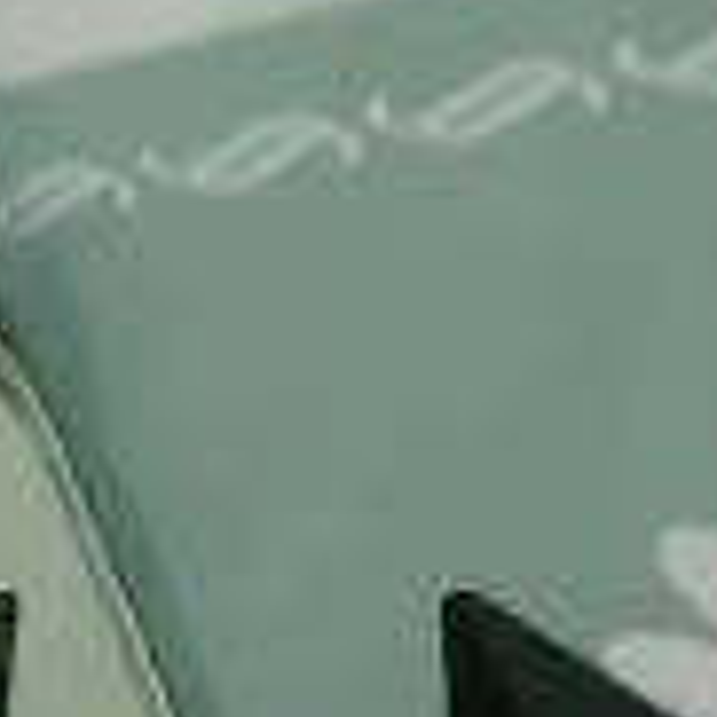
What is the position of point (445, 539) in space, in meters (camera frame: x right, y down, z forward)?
(0.014, 0.030, 0.298)

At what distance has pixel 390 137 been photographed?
275 mm

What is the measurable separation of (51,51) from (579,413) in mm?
100

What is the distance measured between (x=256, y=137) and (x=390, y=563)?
0.075m

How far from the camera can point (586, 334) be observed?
0.918 feet

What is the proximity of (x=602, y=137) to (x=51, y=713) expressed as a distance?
14.6 centimetres

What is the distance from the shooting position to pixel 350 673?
311 mm

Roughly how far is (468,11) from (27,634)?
13.9 centimetres

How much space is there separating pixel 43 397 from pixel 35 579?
3.5cm

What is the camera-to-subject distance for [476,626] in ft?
0.618

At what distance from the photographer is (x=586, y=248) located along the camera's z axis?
275mm

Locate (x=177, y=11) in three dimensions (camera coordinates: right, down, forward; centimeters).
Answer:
(-2.8, -5.3, 27.5)

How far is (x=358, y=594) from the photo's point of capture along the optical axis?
0.305m

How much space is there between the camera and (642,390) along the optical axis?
0.281 m

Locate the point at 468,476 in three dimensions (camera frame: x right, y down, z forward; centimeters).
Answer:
(1.8, 1.9, 29.3)

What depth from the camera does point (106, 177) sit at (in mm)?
287

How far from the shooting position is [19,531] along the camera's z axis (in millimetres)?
316

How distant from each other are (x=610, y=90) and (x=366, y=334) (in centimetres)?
5.5
